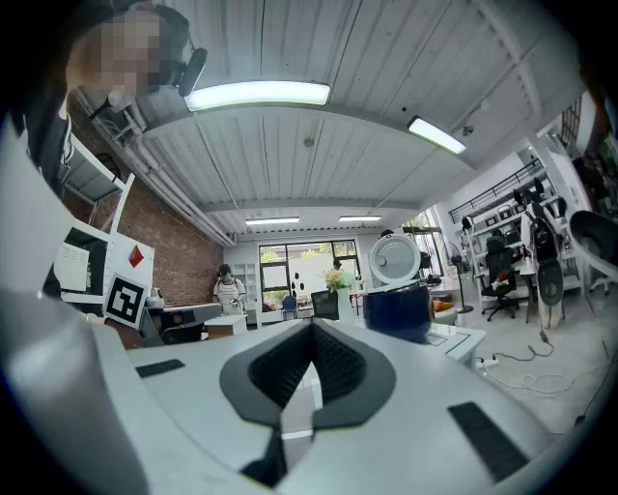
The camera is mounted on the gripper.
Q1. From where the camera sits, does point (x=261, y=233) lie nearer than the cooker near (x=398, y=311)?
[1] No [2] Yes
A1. [1]

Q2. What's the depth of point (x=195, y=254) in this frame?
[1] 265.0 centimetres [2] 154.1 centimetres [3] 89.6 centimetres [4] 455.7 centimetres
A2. [1]

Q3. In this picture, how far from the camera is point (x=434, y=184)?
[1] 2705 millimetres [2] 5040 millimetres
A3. [1]

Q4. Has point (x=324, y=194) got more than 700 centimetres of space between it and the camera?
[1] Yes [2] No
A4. [2]

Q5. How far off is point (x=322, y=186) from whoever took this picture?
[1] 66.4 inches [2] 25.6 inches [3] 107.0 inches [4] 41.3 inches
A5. [3]

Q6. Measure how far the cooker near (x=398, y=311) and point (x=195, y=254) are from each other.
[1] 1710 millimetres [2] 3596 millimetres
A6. [2]

